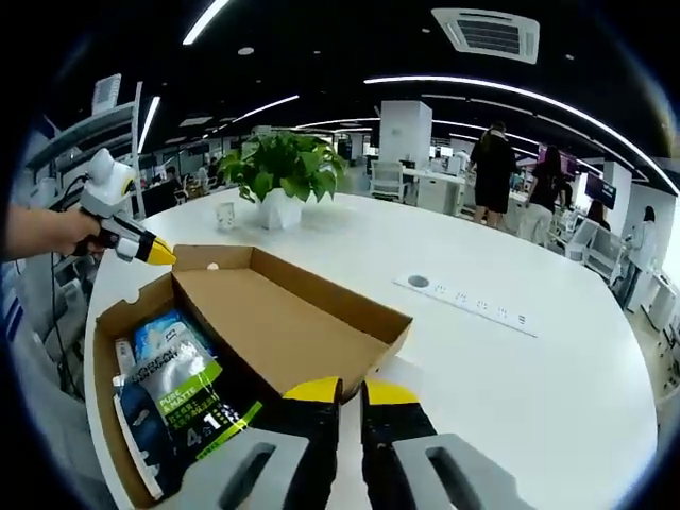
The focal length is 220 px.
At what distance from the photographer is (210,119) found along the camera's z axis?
13.134 ft

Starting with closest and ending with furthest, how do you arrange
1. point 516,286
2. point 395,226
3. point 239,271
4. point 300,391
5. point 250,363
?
point 300,391 → point 250,363 → point 239,271 → point 516,286 → point 395,226

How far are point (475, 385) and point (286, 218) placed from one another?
24.51 inches

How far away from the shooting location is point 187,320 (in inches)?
9.46

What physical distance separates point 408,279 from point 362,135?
20.229ft

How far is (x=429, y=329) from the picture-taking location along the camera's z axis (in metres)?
0.303

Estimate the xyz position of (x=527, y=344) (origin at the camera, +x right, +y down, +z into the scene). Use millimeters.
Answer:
(280, 112, 259)

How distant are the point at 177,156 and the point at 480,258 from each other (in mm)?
7183

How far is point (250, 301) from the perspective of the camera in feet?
0.852

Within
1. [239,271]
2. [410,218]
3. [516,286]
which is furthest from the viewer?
[410,218]

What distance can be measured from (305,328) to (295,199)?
0.508 metres

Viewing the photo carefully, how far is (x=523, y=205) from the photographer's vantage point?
2083mm

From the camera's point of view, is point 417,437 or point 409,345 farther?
point 409,345

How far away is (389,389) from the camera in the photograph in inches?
3.70

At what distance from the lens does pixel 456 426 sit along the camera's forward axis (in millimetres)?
173

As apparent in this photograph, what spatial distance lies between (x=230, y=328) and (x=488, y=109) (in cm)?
615.1

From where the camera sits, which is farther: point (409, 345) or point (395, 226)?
point (395, 226)

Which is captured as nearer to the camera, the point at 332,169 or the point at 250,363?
the point at 250,363

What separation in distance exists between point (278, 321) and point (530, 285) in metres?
0.540

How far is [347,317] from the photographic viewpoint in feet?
0.893

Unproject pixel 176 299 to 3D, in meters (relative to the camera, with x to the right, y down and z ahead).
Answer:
(-0.257, 0.038, 0.261)

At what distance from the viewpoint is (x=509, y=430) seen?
0.152 m

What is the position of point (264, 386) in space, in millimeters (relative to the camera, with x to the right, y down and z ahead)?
(-61, 80, 137)
